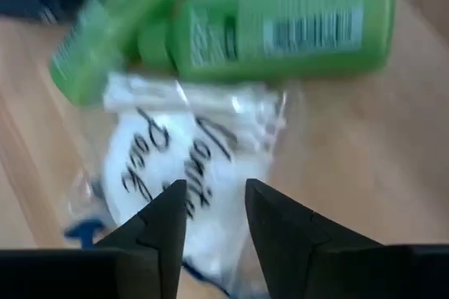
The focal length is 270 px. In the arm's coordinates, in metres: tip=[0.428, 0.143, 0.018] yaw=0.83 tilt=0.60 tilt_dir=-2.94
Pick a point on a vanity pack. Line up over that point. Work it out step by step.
Vanity pack: at (210, 218)
Where the gripper would land: (222, 193)
Gap right in the picture ≈ -0.005 m
Gap up in the picture ≈ -0.010 m
Picture right, in the arm's axes = (cos(yaw), sin(yaw)) = (cos(0.83), sin(0.83)) = (0.675, 0.738)
Picture up, in the arm's axes = (-sin(yaw), cos(yaw)) = (-0.738, 0.675)
Move = gap right * picture right + gap up * picture up = -0.005 * (0.675, 0.738) + (-0.010) * (-0.738, 0.675) = (0.004, -0.010) m
Goal = tip + move = (0.428, 0.143) + (0.004, -0.010) = (0.432, 0.133) m
Distance to move = sqrt(0.004^2 + (-0.010)^2) = 0.011 m
Lined up before moving (within 0.02 m)? 0.011 < 0.02, so yes
